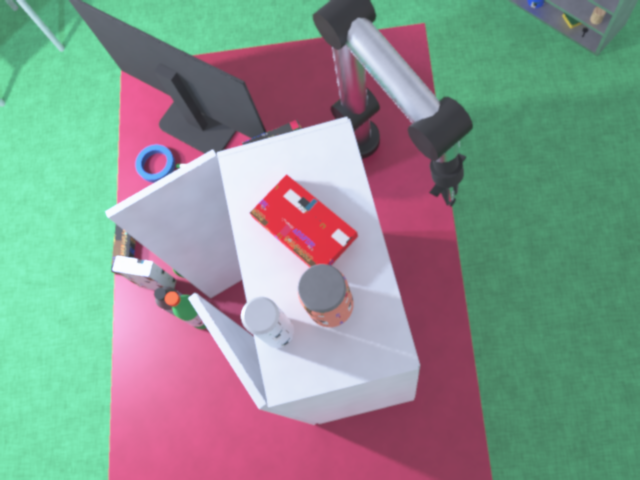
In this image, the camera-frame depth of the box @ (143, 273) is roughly 1.559 m.
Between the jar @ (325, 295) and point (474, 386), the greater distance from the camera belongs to point (474, 386).
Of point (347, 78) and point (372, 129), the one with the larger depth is point (372, 129).
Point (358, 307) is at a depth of 1.010 m.
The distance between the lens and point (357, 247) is 1.040 m.
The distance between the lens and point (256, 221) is 1.077 m.
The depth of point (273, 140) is 1.119 m.
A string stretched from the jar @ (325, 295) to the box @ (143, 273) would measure 0.786 m.
